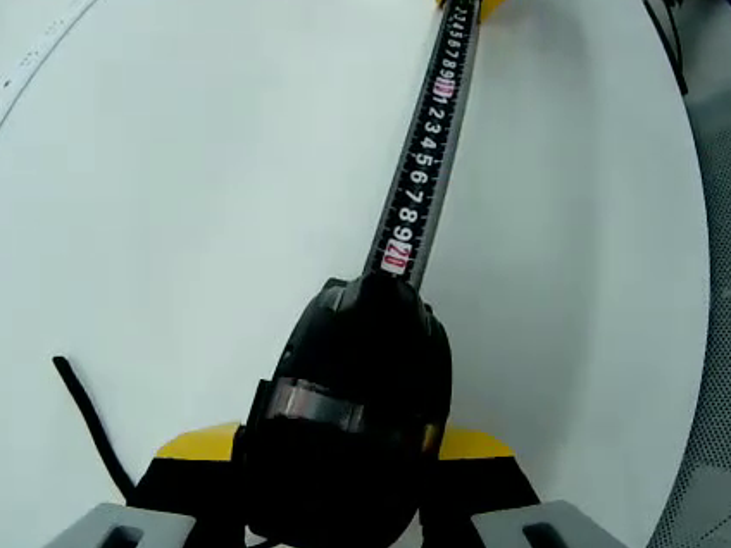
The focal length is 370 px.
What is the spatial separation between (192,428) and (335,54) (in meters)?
0.221

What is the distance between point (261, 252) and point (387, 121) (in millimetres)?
96

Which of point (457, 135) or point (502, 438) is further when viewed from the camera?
point (457, 135)

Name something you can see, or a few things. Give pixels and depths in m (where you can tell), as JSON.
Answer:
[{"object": "tape measure case", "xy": [345, 398], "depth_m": 0.074}, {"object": "thin black cord", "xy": [90, 412]}]

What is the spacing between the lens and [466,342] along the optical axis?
0.534ft

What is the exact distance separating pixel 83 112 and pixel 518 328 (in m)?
0.299

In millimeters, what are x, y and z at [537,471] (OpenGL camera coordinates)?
(87, -101, -151)

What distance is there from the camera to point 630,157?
0.195 metres

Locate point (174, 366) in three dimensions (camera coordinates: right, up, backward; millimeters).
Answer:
(-88, -45, -151)

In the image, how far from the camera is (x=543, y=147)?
0.620 feet

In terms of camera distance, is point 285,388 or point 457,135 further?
point 457,135

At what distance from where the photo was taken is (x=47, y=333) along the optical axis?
0.480 ft

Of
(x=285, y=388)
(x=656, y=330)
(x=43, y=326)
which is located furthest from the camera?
(x=656, y=330)

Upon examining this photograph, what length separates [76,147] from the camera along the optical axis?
171 mm

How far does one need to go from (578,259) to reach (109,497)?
28.4 centimetres

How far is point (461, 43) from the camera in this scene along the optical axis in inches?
7.54

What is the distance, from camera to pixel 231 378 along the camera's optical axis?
0.499 feet

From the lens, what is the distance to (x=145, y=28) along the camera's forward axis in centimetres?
19.5
